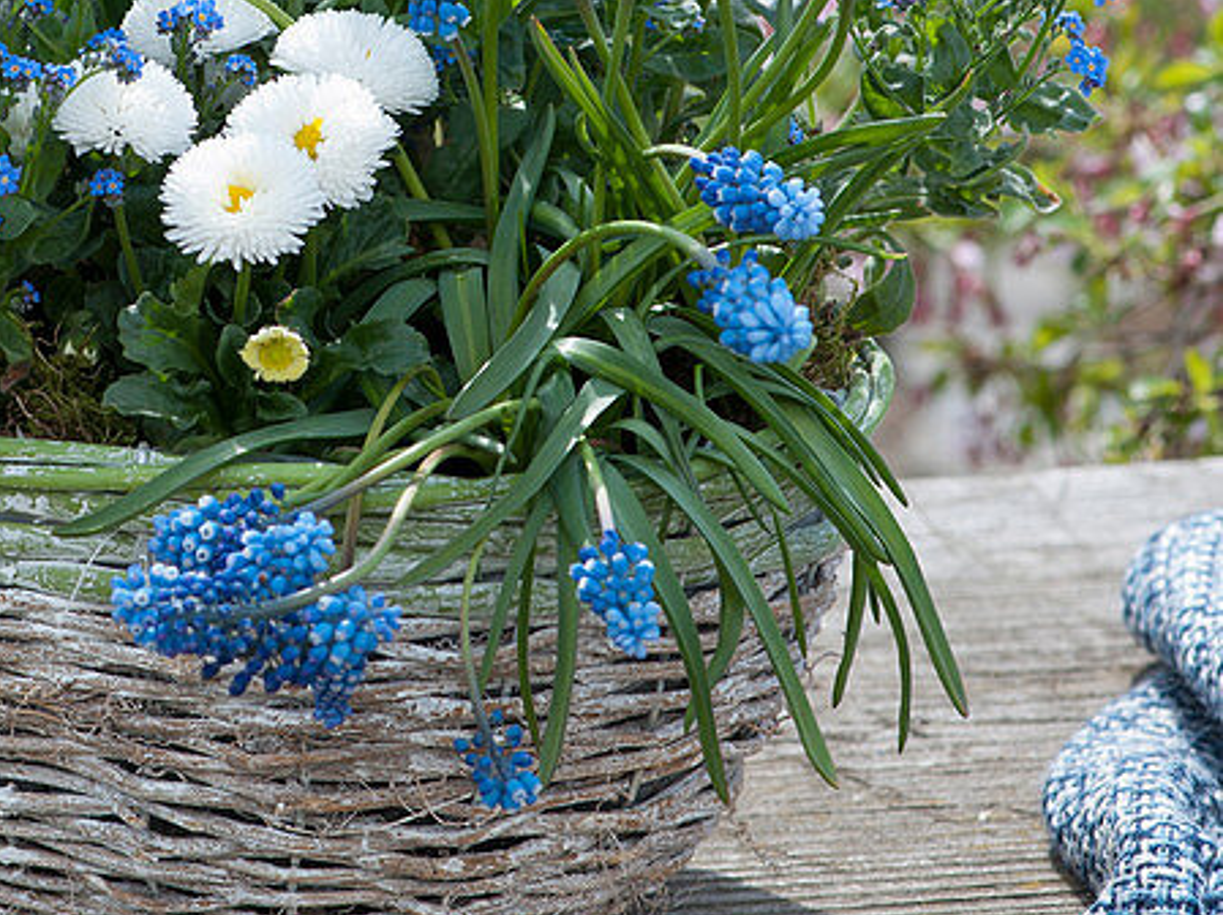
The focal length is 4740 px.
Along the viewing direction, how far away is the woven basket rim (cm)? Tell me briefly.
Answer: Its depth is about 128 centimetres.
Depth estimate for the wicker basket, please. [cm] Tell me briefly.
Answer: I'd say 130 centimetres.
